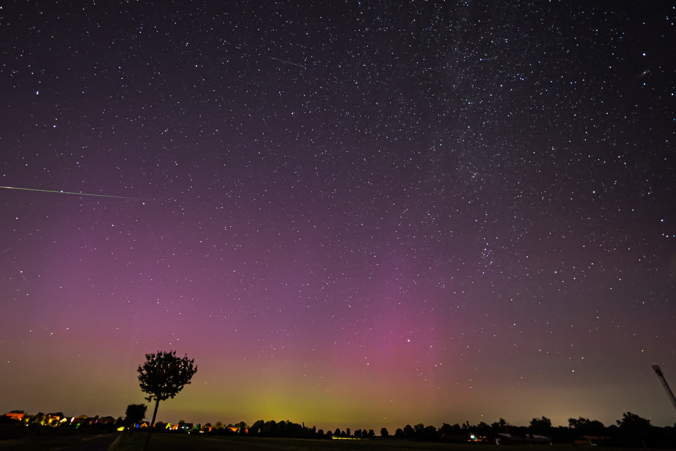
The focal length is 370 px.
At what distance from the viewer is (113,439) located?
57451mm

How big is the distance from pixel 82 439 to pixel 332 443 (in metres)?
40.7

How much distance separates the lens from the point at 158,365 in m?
38.3

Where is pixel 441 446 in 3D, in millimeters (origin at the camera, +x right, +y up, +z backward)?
(17309, -38324, -65159)

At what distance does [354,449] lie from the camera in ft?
158

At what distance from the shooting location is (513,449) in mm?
58218

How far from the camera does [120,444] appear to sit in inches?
1624

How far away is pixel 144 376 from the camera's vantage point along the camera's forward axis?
38.3 metres

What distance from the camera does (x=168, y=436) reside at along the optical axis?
254ft

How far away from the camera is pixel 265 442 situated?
6462cm

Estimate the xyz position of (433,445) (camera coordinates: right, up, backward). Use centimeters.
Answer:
(1752, -4174, -7138)

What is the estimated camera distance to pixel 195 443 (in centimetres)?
5095

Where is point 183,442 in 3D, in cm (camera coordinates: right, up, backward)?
(-2257, -3170, -5297)
